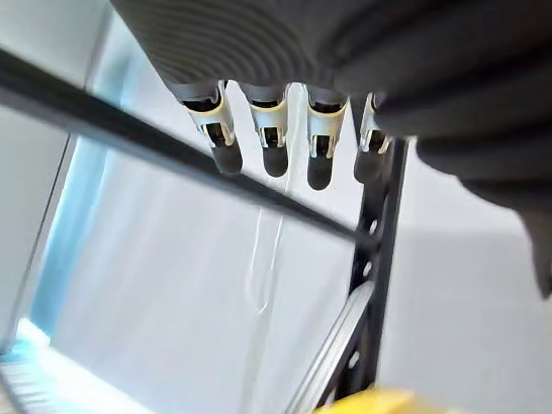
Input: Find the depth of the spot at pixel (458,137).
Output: 6.6 cm
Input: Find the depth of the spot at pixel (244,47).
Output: 7.6 cm
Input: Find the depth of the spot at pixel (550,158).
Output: 6.1 cm
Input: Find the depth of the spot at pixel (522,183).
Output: 6.9 cm
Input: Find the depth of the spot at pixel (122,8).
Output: 7.6 cm
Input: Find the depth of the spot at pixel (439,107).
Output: 6.2 cm
